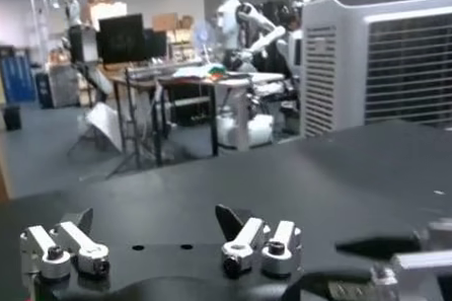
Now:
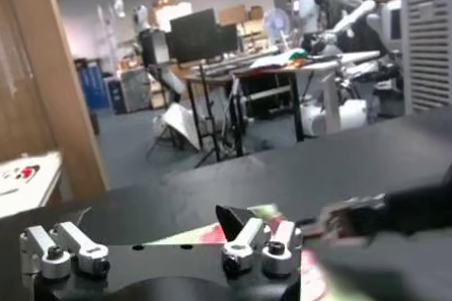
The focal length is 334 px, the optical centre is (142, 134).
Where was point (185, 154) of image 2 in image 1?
[107, 155]
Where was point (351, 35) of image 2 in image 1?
[265, 56]
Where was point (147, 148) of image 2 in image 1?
[69, 147]
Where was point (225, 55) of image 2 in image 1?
[153, 60]
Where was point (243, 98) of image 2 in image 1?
[168, 104]
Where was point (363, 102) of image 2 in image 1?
[270, 118]
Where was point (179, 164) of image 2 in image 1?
[100, 165]
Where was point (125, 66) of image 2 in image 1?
[54, 59]
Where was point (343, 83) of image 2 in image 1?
[254, 100]
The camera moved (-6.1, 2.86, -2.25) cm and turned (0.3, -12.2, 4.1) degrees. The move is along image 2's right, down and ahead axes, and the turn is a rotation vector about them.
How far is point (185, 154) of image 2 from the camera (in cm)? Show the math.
In image 1: (107, 155)
Lens distortion: small
Corrected for the turn = (107, 155) rotated by (-0.3, 12.2, -4.1) degrees = (180, 157)
Parallax in x = 180 - 185 = -5 px, too small to triangulate
Depth: about 339.3 cm
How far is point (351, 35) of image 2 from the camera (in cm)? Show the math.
In image 1: (265, 56)
Lens distortion: small
Corrected for the turn = (265, 56) rotated by (-0.3, 12.2, -4.1) degrees = (347, 37)
Parallax in x = 347 - 351 = -4 px, too small to triangulate
Depth: about 263.2 cm
